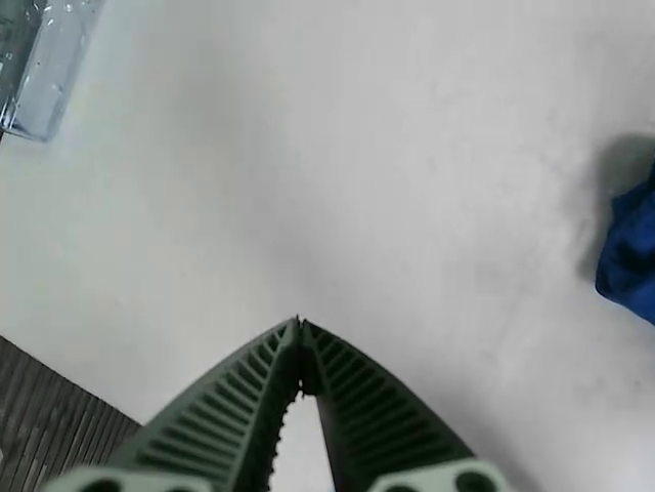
Query: Where along the depth axis is the blue shirt near (629,257), counting from the camera (cm)? Reply in plain English.
Result: The blue shirt near (629,257) sits 25.1 centimeters from the camera.
Query: For this image, determine the depth of pixel (273,360). [cm] Reply in plain English.
Result: From where the picture was taken, pixel (273,360) is about 11.0 centimeters away.
Query: What's the camera depth reading for pixel (208,334) (cm)? Reply in plain English.
Result: The distance from the camera to pixel (208,334) is 31.8 centimeters.
